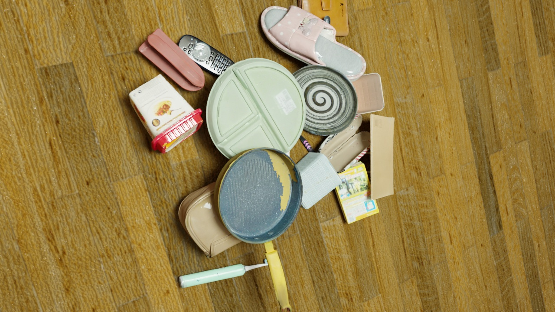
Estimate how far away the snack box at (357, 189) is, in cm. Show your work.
Edge pixels: (347, 168), (364, 218)
True size parallel to the image plane ≈ 13.2 cm
Size in the image = √((364 − 347)² + (218 − 168)²) = 53 px
Focal length ≈ 400 px
Depth = focal length × true size / size in the image = 400 × 13.2 / 53 = 99.6 cm
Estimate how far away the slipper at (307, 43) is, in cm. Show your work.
Edge pixels: (261, 14), (365, 67)
True size parallel to the image plane ≈ 26.5 cm
Size in the image = √((365 − 261)² + (67 − 14)²) = 117 px
Depth = focal length × true size / size in the image = 400 × 26.5 / 117 = 90.6 cm
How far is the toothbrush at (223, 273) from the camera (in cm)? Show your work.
Edge pixels: (179, 282), (267, 264)
True size parallel to the image plane ≈ 20.5 cm
Size in the image = √((267 − 179)² + (282 − 264)²) = 90 px
Depth = focal length × true size / size in the image = 400 × 20.5 / 90 = 91.1 cm
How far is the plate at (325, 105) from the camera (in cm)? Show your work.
Edge pixels: (324, 66), (324, 135)
True size parallel to the image plane ≈ 16.2 cm
Size in the image = 135 − 66 = 69 px
Depth = focal length × true size / size in the image = 400 × 16.2 / 69 = 93.9 cm
